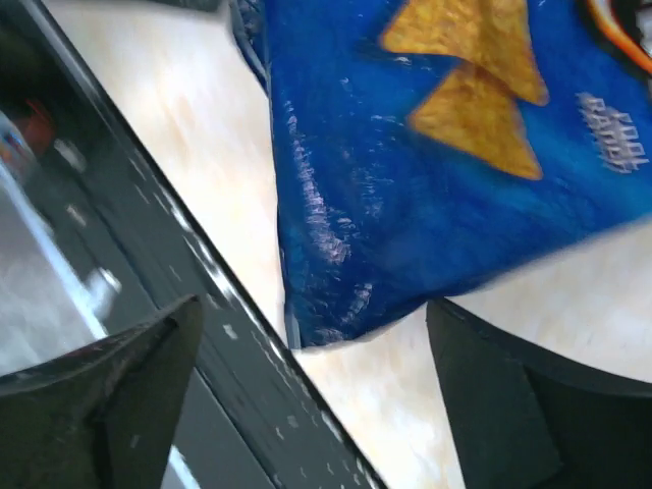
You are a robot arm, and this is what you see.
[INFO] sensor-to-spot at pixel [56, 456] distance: 0.062 m.
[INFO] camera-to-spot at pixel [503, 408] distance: 0.083 m.
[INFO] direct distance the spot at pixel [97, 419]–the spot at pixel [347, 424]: 0.225 m.
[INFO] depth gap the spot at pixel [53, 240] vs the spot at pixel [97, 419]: 0.276 m.
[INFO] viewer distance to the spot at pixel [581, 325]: 0.231 m.
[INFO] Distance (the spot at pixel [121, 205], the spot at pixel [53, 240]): 0.078 m.
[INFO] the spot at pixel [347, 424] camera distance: 0.271 m.
